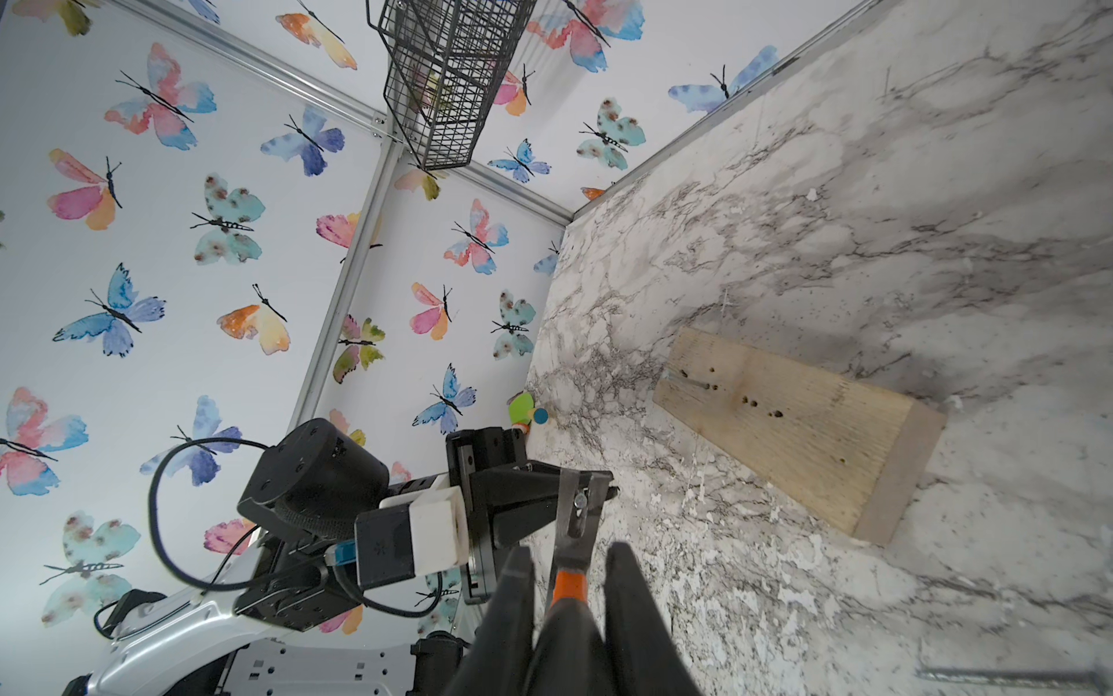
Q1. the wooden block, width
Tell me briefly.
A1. The span of the wooden block from edge to edge is 77 millimetres.

